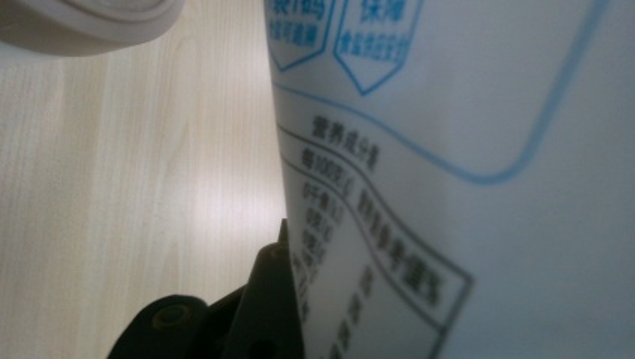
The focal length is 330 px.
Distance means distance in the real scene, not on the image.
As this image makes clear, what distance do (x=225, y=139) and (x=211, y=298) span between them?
0.132 metres

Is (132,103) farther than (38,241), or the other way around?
(132,103)

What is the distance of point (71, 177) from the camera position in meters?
0.149

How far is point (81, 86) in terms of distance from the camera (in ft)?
0.515

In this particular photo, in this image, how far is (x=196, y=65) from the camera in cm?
25.1

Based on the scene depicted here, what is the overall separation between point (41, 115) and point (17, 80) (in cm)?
1.5

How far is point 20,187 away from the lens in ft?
0.424

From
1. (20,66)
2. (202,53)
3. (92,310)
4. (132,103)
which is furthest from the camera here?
(202,53)

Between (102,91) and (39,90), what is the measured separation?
3.2 centimetres

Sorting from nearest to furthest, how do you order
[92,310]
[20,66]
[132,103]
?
[20,66] → [92,310] → [132,103]

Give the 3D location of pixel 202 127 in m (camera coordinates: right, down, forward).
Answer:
(-0.089, -0.040, 0.253)

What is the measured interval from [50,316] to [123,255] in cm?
4.2

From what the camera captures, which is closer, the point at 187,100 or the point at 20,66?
the point at 20,66

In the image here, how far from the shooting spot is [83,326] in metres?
0.151

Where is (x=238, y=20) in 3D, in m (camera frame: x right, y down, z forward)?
(-0.078, -0.159, 0.324)

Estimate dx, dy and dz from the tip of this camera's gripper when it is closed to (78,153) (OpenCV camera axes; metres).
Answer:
(-0.122, -0.019, 0.041)

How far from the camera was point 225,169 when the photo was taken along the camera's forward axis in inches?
11.12

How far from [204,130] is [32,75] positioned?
124mm

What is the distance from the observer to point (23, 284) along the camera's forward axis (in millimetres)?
128

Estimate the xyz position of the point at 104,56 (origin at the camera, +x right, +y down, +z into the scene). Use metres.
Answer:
(-0.112, -0.065, 0.170)

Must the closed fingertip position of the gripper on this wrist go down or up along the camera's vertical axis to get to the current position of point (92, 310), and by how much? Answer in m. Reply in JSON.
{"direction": "down", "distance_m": 0.057}

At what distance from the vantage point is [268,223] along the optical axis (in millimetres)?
365

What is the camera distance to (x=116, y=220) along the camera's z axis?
172 mm

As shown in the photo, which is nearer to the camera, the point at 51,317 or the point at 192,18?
the point at 51,317

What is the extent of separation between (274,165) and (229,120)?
10.9cm

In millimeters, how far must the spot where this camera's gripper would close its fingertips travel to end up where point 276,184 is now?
288
